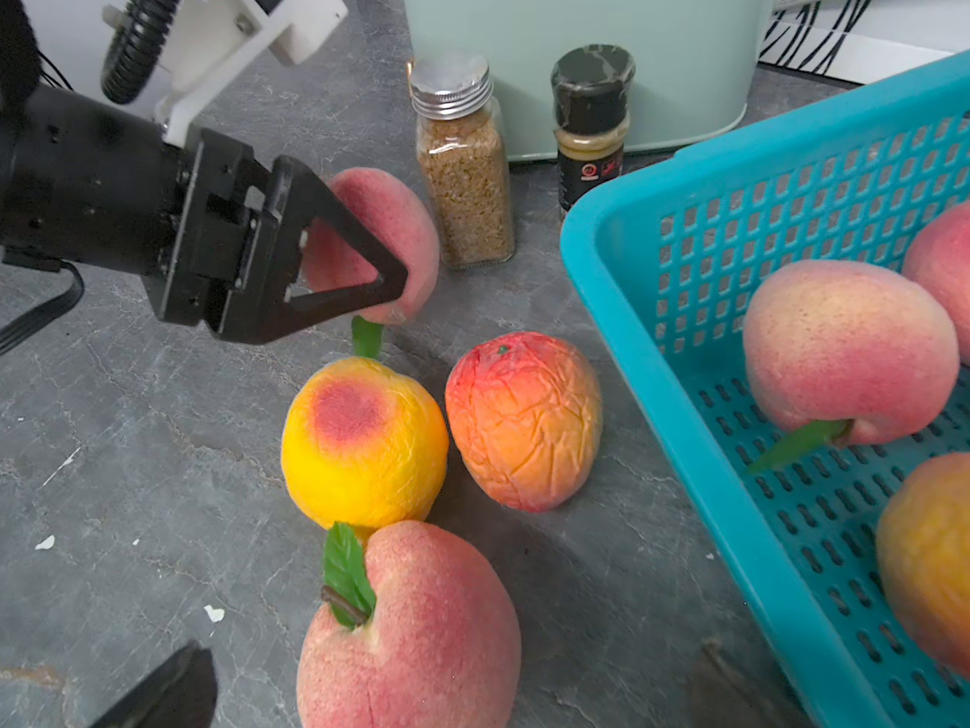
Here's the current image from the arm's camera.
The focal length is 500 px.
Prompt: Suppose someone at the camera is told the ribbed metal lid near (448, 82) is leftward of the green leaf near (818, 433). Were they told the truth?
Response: yes

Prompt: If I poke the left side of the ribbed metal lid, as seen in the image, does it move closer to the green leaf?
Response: yes

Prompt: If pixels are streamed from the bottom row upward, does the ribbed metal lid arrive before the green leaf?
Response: no

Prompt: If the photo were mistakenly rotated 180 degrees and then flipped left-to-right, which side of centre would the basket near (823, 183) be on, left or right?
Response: right

